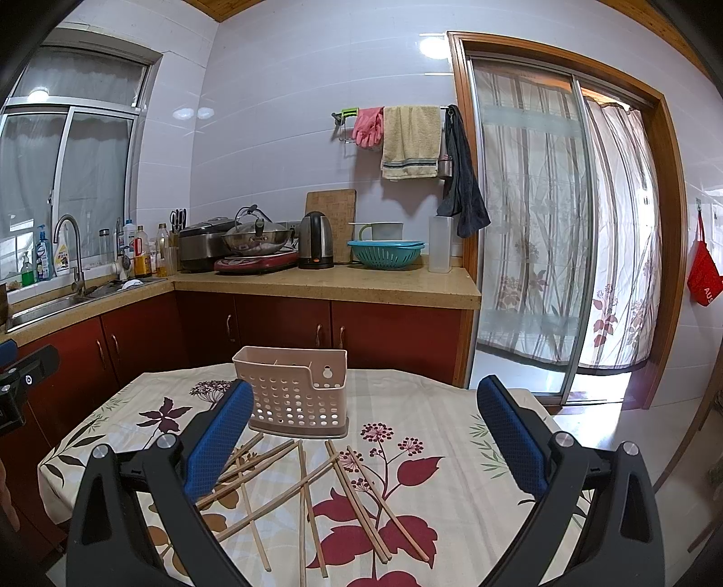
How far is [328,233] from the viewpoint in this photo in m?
1.078

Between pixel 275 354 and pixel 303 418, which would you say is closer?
pixel 303 418

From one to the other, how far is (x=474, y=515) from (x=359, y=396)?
353 mm

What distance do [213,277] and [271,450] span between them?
80.1cm

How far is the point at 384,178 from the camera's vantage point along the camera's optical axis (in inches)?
46.77

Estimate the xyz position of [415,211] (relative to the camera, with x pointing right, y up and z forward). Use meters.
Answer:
(0.229, 0.418, 1.191)

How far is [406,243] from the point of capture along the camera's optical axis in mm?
993

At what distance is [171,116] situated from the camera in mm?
1169

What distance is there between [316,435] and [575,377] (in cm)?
156.7

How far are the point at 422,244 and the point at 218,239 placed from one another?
0.908 meters

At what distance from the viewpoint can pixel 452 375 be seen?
0.746m

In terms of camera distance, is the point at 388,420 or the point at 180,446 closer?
the point at 180,446

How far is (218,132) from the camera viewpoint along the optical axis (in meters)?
1.355

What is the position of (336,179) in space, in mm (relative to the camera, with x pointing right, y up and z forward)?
(-134, 605, 1249)

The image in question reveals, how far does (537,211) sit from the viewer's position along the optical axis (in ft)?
3.865

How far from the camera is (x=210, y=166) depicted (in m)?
1.426

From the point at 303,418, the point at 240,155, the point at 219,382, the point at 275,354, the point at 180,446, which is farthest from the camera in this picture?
the point at 240,155
